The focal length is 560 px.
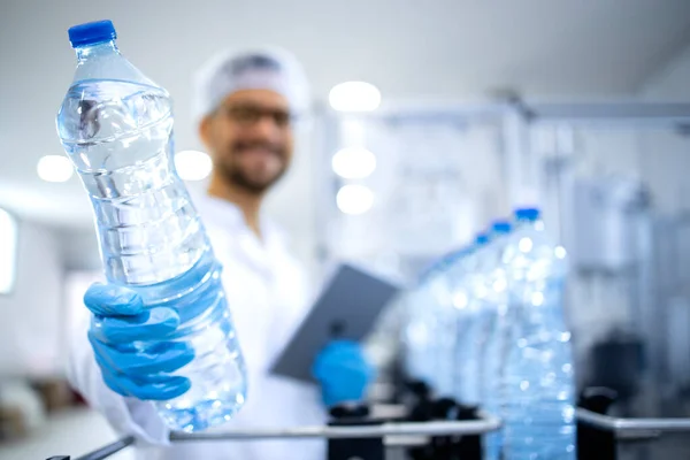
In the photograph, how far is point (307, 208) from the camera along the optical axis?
8078 mm

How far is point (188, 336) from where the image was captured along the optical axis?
0.78 metres

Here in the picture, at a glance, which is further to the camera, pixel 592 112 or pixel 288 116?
pixel 288 116

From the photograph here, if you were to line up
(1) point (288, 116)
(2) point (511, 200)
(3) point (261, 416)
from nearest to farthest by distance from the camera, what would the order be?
(3) point (261, 416) → (1) point (288, 116) → (2) point (511, 200)

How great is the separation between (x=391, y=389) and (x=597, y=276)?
109 centimetres

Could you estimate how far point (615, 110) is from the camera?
130 cm

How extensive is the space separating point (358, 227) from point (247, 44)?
146 centimetres

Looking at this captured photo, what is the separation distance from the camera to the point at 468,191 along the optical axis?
9.55 feet

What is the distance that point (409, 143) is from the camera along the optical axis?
9.48ft

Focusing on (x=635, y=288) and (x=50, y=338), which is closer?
(x=50, y=338)

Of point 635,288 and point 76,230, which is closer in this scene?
point 76,230

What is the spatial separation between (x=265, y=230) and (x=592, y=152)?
1564mm

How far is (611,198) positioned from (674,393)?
5.05 ft

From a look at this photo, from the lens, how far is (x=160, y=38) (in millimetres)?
836

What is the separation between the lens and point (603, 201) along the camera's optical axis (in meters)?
2.60

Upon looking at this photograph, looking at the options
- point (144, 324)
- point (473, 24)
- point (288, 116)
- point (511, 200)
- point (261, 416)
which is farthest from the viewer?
point (511, 200)

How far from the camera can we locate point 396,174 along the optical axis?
2.86 metres

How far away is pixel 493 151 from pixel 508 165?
0.51 meters

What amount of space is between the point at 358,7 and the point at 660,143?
92 cm

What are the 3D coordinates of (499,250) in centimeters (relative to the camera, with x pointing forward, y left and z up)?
(107, -29, -4)

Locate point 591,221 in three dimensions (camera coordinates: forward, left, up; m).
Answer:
(2.55, -1.11, 0.04)

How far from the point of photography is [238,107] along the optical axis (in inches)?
64.4

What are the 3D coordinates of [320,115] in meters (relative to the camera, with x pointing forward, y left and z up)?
(2.13, 0.09, 0.43)
